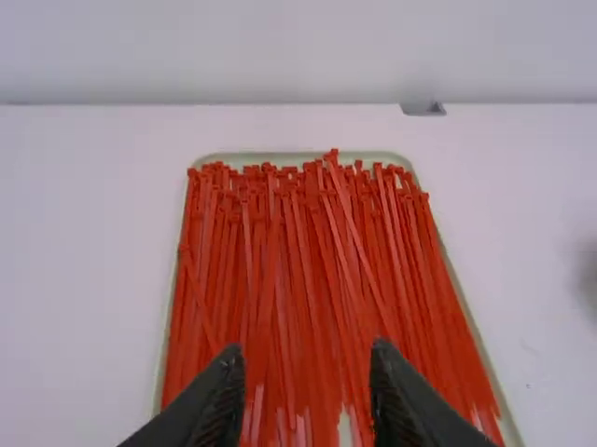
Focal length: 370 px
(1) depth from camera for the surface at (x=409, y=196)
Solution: 0.410 m.
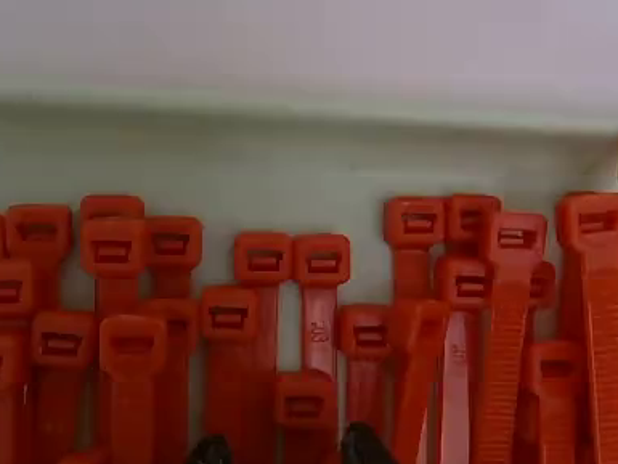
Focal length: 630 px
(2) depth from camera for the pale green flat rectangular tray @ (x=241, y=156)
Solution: 0.105 m.
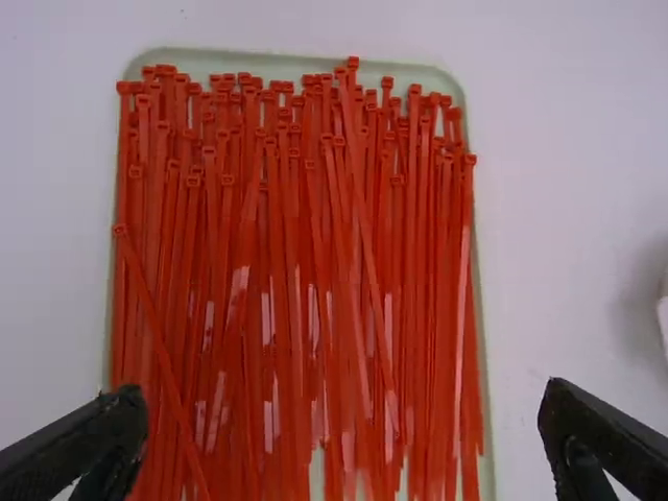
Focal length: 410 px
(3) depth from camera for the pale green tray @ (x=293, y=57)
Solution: 0.323 m.
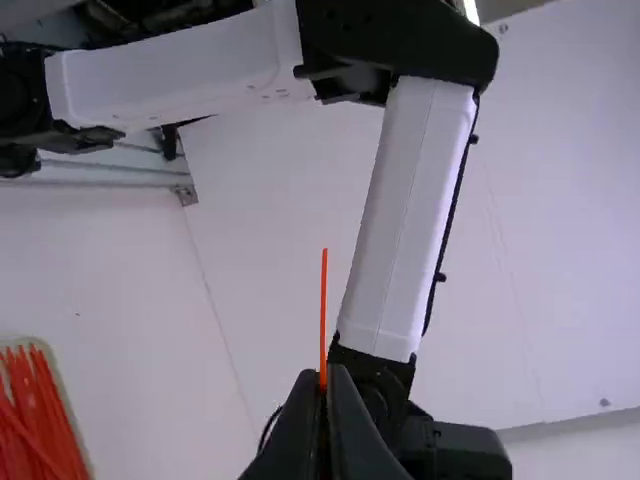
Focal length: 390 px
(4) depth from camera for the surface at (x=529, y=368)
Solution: 0.770 m.
